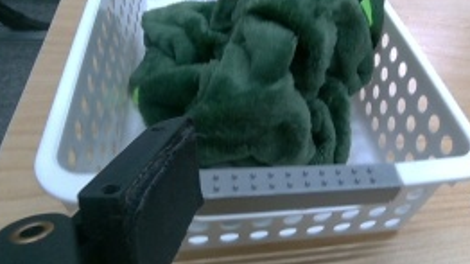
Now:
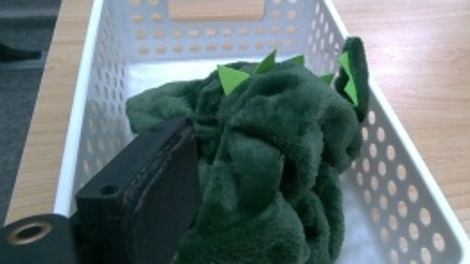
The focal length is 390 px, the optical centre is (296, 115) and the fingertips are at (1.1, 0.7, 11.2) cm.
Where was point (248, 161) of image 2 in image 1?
[262, 38]
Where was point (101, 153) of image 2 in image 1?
[111, 65]
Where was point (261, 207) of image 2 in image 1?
[271, 79]
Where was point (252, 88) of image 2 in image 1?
out of view
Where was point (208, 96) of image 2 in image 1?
[225, 1]
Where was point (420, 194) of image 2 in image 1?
[430, 103]
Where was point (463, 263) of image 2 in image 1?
out of view
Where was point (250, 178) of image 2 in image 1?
[262, 52]
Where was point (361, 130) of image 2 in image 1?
[373, 54]
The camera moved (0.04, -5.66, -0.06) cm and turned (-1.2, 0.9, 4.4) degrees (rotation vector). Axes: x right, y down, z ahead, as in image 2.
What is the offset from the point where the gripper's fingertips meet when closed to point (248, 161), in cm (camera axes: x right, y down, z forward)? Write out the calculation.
Match in image 1: (262, 38)
Lens distortion: small
Corrected for the turn = (262, 38) rotated by (1.2, -0.9, -4.4) degrees = (250, 32)
Shift in y = 32 - 161 = -129 px
Pixels from centre = 32 - 115 = -83 px
Depth = (focal length * move down - pixels from centre * move ahead) / shift = (390 * (-5.66) - (-83) * (-0.06)) / (-129) = (-2207.4 - 4.98) / (-129) = -2212.38 / (-129) = 17.2 cm
Right of the camera = (x - centre x) * depth / focal length = (248 - 296) * 17.2 / 390 = -2.1 cm
Down from the camera = (y - centre y) * depth / focal length = (161 - 115) * 17.2 / 390 = 2.0 cm
Offset = (right, down, depth) - fingertips = (-2.1, 2.0, 17.2) - (1.1, 0.7, 11.2) = (-3.2, 1.3, 6.0) cm
Would closing now pinch that exact spot? no
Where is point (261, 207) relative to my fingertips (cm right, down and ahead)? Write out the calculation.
Match in image 1: (271, 79)
Lens distortion: small
Corrected for the turn = (271, 79) rotated by (1.2, -0.9, -4.4) degrees = (262, 73)
Shift in y = 73 - 207 = -134 px
Pixels from centre = 73 - 115 = -42 px
Depth = (focal length * move down - pixels from centre * move ahead) / shift = (390 * (-5.66) - (-42) * (-0.06)) / (-134) = (-2207.4 - 2.52) / (-134) = -2209.92 / (-134) = 16.5 cm
Right of the camera = (x - centre x) * depth / focal length = (261 - 296) * 16.5 / 390 = -1.5 cm
Down from the camera = (y - centre y) * depth / focal length = (207 - 115) * 16.5 / 390 = 3.9 cm
Offset = (right, down, depth) - fingertips = (-1.5, 3.9, 16.5) - (1.1, 0.7, 11.2) = (-2.6, 3.2, 5.3) cm
Would closing now pinch that exact spot? no
